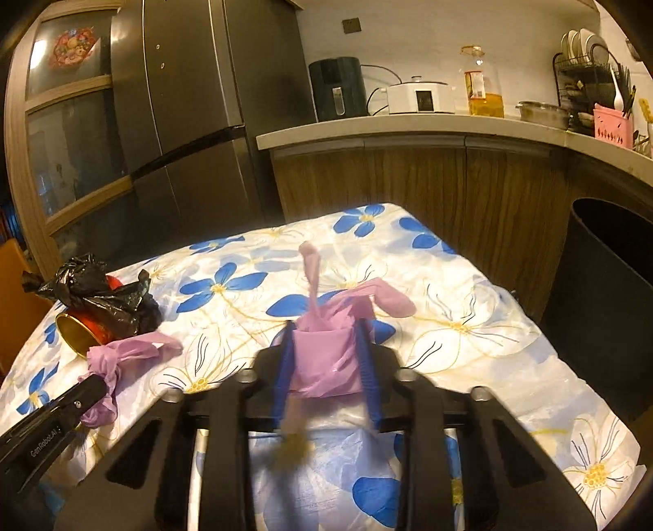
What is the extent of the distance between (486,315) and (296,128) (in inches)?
28.19

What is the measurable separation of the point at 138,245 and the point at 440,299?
4.467 feet

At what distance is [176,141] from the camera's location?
0.69 m

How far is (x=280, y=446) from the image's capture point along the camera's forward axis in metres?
0.10

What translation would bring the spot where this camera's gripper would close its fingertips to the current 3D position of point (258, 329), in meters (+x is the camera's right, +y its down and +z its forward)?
(-0.051, 0.011, 0.056)

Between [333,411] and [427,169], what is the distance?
687mm

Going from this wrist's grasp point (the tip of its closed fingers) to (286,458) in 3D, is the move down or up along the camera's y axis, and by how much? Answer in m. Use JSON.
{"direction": "down", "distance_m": 0.058}

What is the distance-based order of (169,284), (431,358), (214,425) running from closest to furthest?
(214,425)
(431,358)
(169,284)

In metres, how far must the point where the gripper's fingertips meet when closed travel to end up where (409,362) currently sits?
0.06

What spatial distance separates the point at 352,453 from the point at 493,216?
2.505 feet

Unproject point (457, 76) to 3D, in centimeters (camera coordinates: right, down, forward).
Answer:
(61.3, -87.8, 79.5)

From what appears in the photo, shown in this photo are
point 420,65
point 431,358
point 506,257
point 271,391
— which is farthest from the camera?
point 420,65

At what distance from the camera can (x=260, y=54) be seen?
25.97 inches

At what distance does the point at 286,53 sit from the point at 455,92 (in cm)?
78.2

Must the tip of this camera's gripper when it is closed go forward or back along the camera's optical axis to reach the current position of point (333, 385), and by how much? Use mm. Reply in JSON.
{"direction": "back", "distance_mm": 27}

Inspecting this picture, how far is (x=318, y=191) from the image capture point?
78.9cm

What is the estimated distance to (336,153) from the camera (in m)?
0.70

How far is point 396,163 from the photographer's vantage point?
0.66 m

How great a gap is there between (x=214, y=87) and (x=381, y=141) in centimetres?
52.1

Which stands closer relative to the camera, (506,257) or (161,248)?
(506,257)

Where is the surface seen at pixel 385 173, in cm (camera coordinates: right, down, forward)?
(17.7, -27.3, 68.6)

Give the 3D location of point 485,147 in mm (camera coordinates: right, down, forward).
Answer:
(442, -330, 535)

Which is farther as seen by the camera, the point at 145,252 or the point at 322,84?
the point at 145,252

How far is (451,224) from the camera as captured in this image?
2.274 ft

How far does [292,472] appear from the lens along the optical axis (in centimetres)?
9.2

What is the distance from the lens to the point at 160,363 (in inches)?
6.30

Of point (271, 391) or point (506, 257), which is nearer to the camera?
point (271, 391)
